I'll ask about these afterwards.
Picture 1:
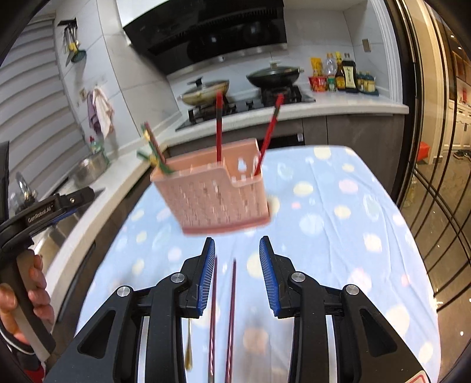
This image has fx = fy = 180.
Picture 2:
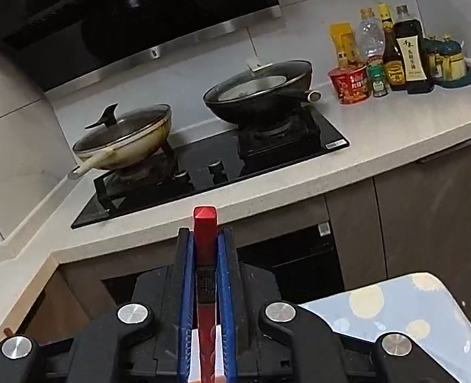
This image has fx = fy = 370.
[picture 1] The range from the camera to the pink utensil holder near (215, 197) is 30 cm.
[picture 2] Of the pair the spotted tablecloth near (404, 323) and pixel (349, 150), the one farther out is pixel (349, 150).
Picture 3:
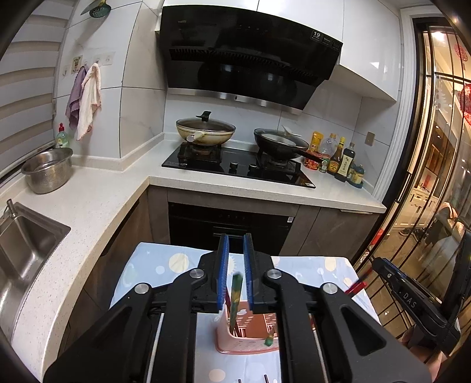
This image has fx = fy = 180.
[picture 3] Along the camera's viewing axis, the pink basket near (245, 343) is 19 cm out.
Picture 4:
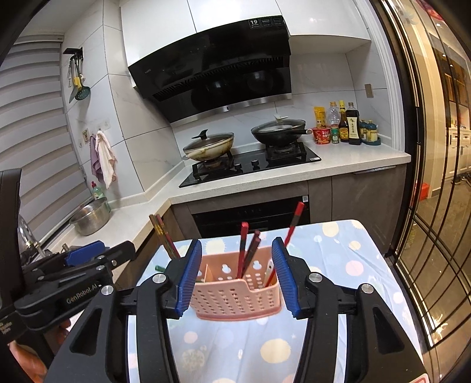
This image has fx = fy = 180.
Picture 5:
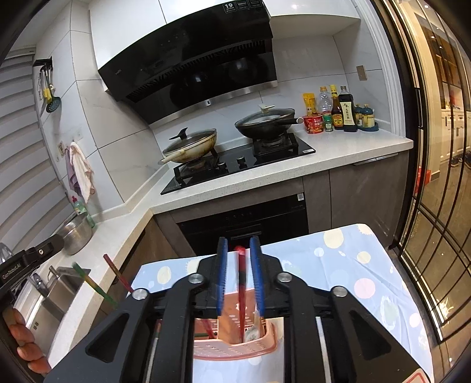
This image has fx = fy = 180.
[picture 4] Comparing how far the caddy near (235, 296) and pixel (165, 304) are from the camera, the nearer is pixel (165, 304).
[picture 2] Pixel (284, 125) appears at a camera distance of 104 cm.
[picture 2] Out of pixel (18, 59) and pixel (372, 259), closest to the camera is pixel (372, 259).
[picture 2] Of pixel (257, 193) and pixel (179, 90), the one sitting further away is pixel (179, 90).
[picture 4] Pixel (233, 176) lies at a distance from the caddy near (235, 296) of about 69 cm.
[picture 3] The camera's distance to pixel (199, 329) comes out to 28 cm.
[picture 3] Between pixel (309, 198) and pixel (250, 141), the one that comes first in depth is pixel (309, 198).
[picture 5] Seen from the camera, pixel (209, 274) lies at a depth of 8 cm.
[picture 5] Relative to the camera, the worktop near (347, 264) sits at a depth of 32 cm.
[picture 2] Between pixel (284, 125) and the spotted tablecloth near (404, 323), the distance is 69 cm.
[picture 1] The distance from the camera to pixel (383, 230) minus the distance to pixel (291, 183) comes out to -17 cm.
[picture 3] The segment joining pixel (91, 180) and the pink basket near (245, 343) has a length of 74 cm.
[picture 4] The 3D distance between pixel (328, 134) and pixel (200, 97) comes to 88 cm.
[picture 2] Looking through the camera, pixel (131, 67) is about 120 cm away.
